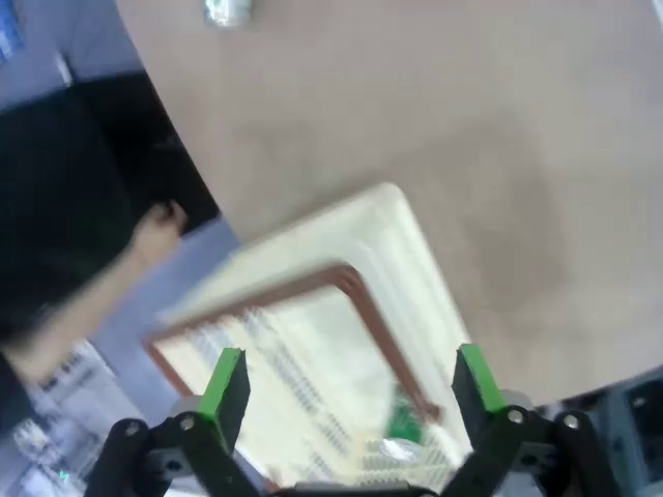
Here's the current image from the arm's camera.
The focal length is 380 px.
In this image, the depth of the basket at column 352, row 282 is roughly 22.9cm.
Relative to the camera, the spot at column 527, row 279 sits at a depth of 39.5cm.
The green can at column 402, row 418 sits 40.9cm from the camera.
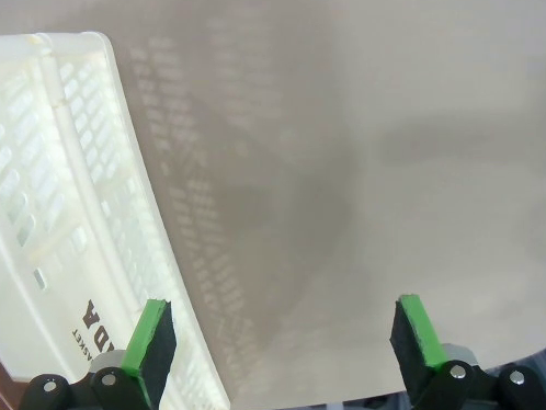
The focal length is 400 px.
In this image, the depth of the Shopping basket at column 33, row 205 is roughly 15.8cm.
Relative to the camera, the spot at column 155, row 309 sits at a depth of 12.4cm.
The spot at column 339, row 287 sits 32.1cm from the camera.
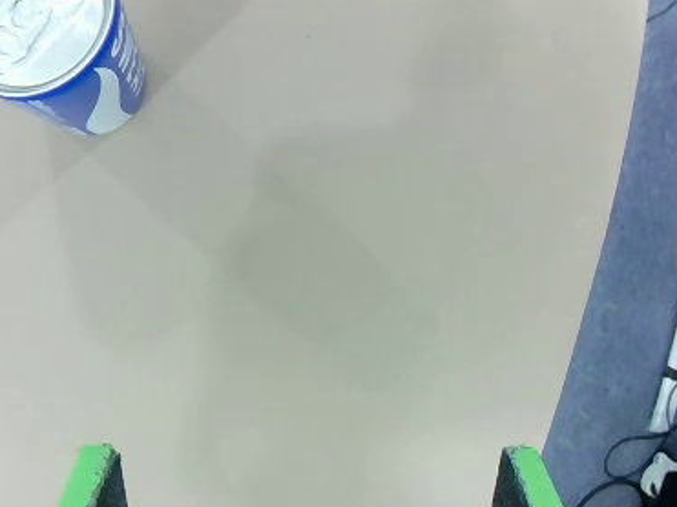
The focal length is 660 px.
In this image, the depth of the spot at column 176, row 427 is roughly 32.6cm.
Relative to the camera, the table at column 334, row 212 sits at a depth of 33.4cm.
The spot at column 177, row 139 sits 31.4cm from the camera.
